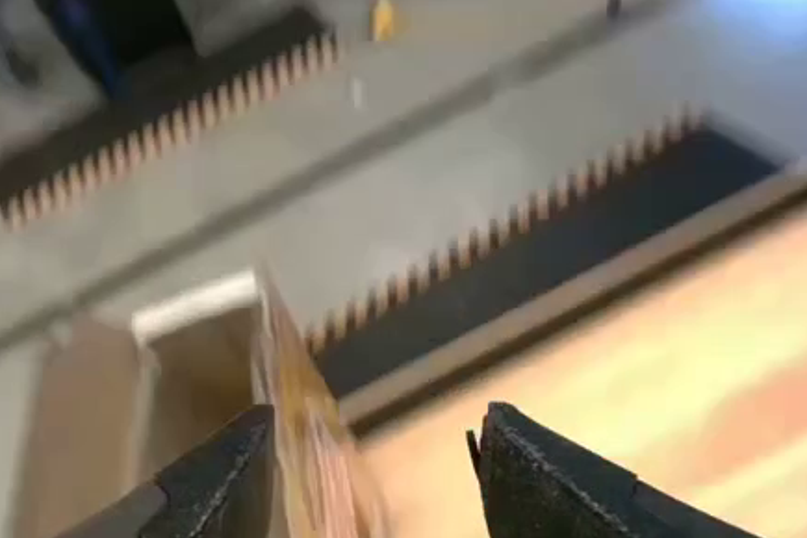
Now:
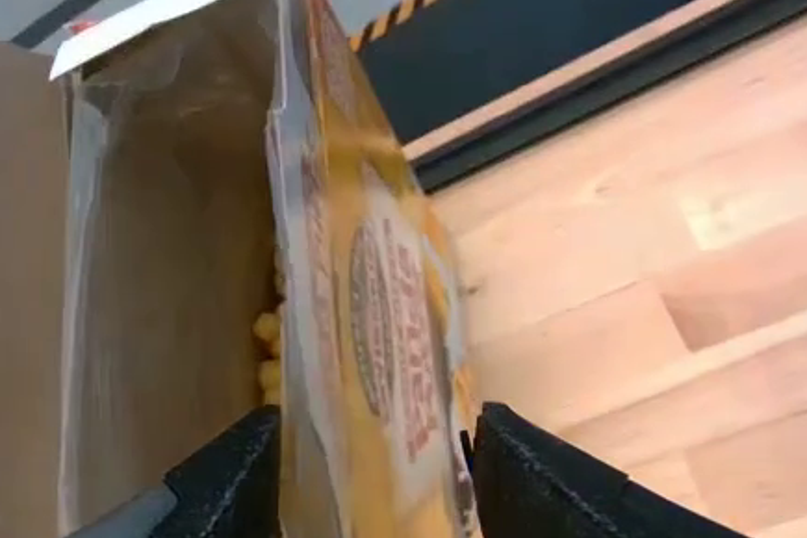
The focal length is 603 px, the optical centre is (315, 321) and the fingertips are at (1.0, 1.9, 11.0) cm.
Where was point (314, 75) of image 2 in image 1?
[278, 334]
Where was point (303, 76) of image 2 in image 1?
[273, 334]
